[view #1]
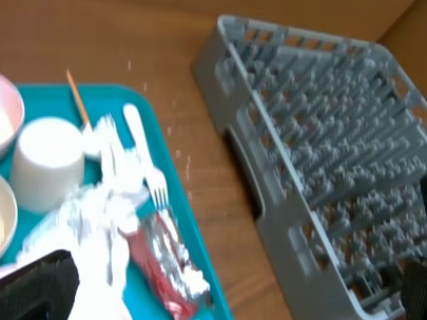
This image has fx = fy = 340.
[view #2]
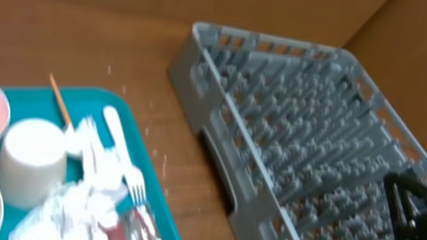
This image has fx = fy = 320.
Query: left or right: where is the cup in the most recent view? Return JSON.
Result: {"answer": "left"}
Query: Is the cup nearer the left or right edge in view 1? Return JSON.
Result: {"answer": "left"}
